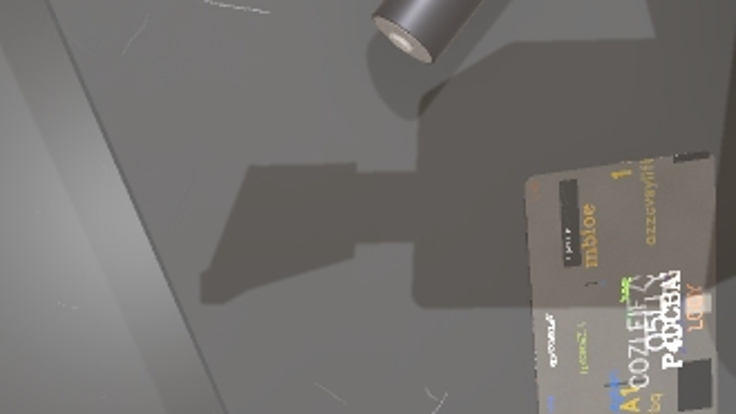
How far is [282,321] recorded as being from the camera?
0.189 metres

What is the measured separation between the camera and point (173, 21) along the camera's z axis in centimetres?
17.2

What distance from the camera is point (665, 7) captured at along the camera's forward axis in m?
0.192

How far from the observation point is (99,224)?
2.542ft

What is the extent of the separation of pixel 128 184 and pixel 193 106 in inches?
1.18

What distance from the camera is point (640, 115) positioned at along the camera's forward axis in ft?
0.642

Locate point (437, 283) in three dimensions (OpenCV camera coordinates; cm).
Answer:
(1.9, 2.3, 19.4)

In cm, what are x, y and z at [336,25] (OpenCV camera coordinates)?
(-1.0, -5.0, 17.9)

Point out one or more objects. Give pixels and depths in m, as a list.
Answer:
- card [623,296]: 0.203 m

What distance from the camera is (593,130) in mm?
194

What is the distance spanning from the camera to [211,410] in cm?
83.5

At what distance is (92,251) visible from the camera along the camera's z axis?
77.8cm
